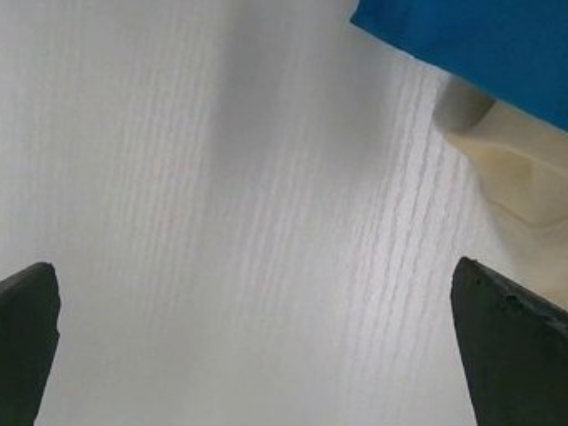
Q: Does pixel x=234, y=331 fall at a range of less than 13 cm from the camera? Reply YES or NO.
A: NO.
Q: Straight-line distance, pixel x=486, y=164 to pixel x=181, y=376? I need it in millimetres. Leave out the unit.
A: 152
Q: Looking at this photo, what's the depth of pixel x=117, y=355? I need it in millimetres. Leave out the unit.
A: 278
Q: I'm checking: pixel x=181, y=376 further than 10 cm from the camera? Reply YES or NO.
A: YES.
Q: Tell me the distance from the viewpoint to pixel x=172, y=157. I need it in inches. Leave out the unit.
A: 9.8
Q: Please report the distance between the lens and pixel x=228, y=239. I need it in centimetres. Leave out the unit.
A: 26.0
